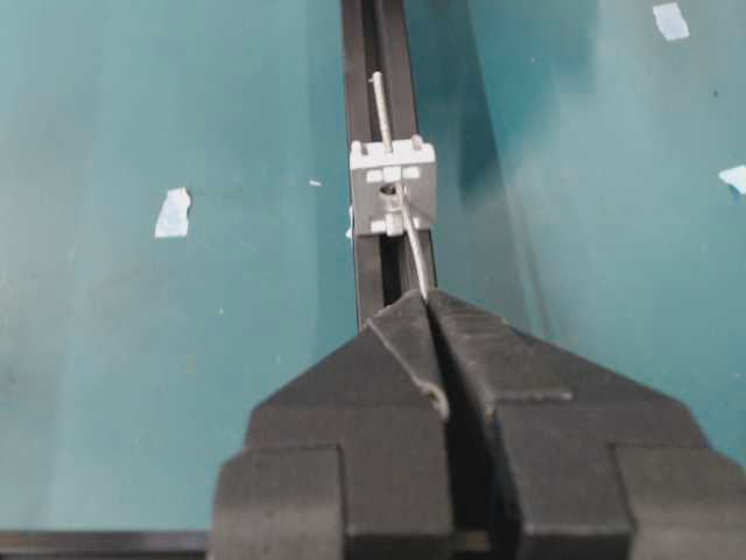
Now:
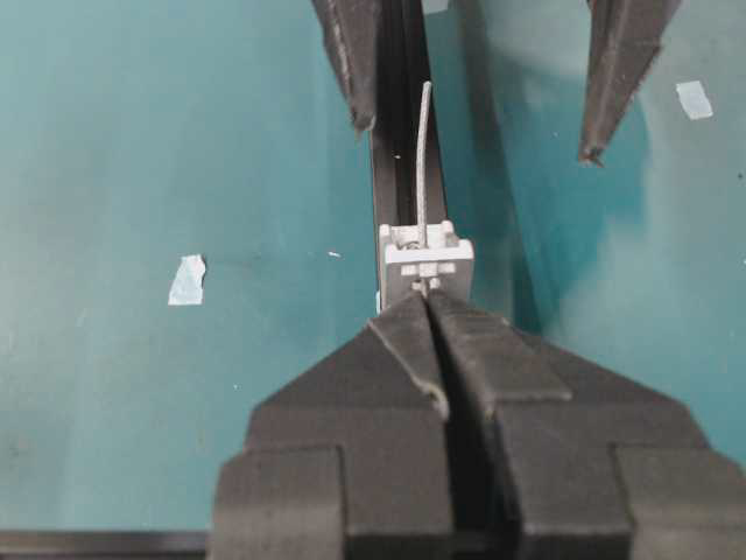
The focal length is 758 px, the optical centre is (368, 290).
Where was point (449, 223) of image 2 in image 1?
[418, 137]
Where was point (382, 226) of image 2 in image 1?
[355, 143]
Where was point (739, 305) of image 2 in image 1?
[712, 217]
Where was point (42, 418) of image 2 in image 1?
[36, 347]
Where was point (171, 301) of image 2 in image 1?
[158, 233]
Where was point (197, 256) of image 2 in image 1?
[182, 189]
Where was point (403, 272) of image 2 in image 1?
[368, 178]
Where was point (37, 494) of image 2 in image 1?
[34, 417]
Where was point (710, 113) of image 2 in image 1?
[686, 34]
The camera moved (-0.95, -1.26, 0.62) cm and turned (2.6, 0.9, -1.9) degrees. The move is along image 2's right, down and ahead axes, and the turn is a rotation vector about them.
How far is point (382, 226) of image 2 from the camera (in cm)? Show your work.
Same point in image 1: (355, 143)
Lens distortion: small
Without the rotation = (355, 143) rotated by (-2.6, -0.9, 1.9) degrees = (348, 178)
Disparity in y = 178 - 226 = -48 px
Pixels from centre = 178 - 290 = -112 px
Depth = (focal length * move down - pixels from centre * move ahead) / disparity = (758 * (-1.26) - (-112) * 0.62) / (-48) = (-955.08 - (-69.44)) / (-48) = -885.64 / (-48) = 18.5 cm
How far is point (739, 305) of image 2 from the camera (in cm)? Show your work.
Same point in image 1: (712, 217)
Lens distortion: small
Without the rotation = (712, 217) rotated by (-2.6, -0.9, 1.9) degrees = (698, 263)
Disparity in y = 263 - 305 = -42 px
Pixels from centre = 263 - 290 = -27 px
Depth = (focal length * move down - pixels from centre * move ahead) / disparity = (758 * (-1.26) - (-27) * 0.62) / (-42) = (-955.08 - (-16.74)) / (-42) = -938.34 / (-42) = 22.3 cm
